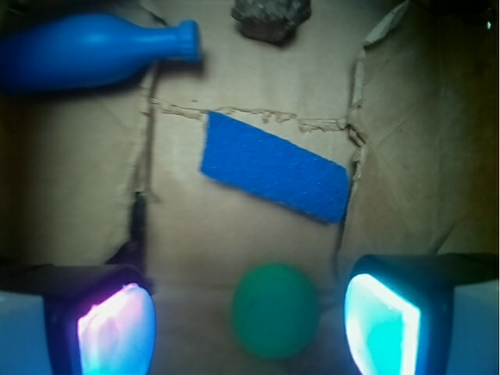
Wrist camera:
- What gripper opening do I need for the green ball at pixel (276, 308)?
A) 2.8 cm B) 5.5 cm C) 3.9 cm D) 1.9 cm
- C
